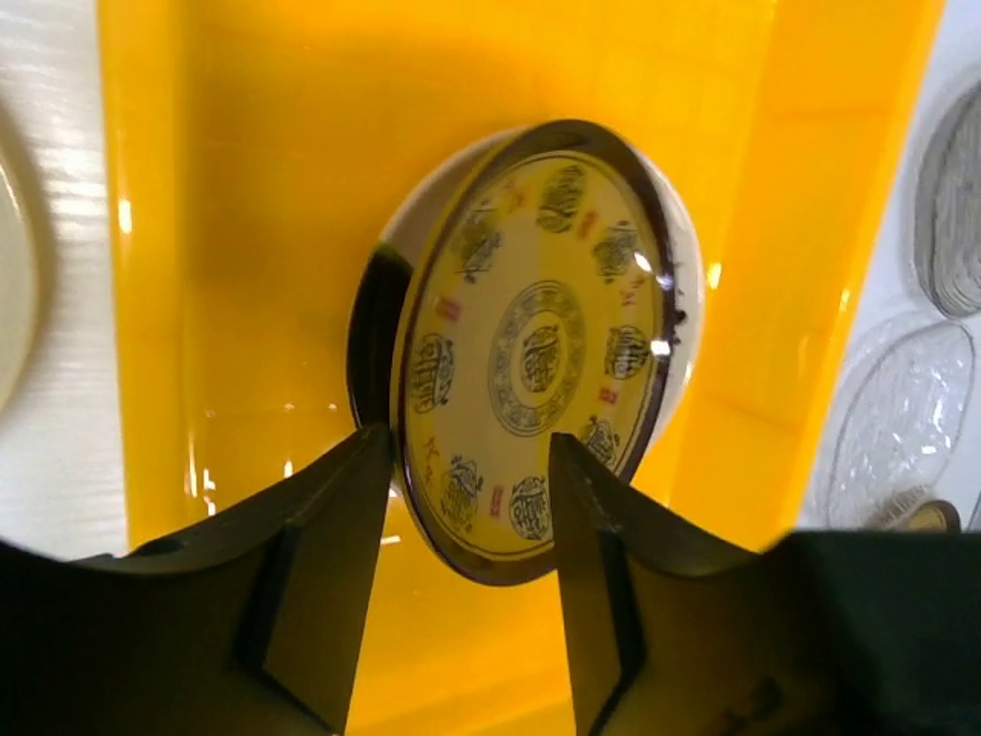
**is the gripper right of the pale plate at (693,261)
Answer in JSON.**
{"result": false}

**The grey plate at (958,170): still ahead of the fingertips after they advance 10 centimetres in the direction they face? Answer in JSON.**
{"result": true}

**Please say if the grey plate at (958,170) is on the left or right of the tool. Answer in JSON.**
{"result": "right"}

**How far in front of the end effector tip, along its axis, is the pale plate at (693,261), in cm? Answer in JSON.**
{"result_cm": 10.1}

